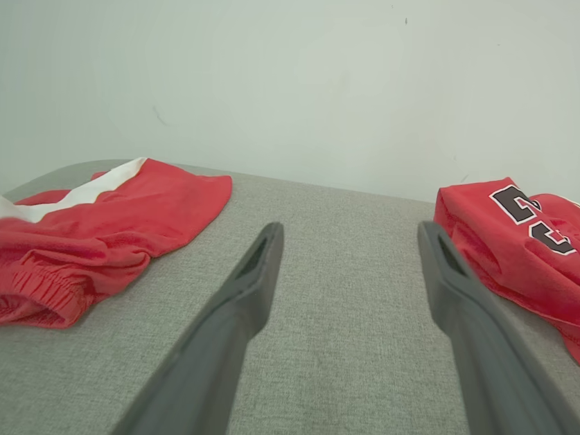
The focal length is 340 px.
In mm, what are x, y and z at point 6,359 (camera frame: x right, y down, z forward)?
(-157, 79, 211)

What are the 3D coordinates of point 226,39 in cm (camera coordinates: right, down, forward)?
(-9.9, -28.0, 53.8)

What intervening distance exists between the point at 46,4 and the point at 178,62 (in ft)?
0.69

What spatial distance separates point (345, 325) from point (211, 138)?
1.520 ft

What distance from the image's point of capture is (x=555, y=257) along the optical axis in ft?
0.80

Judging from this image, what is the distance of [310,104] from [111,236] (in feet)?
1.33

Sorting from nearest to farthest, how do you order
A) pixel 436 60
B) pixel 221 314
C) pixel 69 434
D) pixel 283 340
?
1. pixel 221 314
2. pixel 69 434
3. pixel 283 340
4. pixel 436 60

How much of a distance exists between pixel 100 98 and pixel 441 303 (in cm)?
66.8

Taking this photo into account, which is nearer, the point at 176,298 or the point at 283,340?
the point at 283,340

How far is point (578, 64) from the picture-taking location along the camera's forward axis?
0.48 metres

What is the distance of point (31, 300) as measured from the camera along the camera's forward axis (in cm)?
21.4

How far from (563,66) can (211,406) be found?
27.33 inches

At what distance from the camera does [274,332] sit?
0.23m

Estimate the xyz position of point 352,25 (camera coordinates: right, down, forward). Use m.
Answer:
(0.095, -0.300, 0.506)

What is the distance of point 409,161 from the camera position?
1.930 ft

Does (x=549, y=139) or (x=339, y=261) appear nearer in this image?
(x=339, y=261)

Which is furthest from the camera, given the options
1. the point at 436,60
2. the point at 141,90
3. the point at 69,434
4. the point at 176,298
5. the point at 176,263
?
the point at 141,90

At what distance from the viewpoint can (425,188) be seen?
0.61 metres

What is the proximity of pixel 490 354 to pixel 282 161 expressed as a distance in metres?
0.57

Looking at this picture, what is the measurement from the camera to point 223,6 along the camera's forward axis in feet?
1.70

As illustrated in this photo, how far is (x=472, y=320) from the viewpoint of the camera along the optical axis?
0.07m

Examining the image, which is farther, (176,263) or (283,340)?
(176,263)

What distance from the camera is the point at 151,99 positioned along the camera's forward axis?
0.59 m
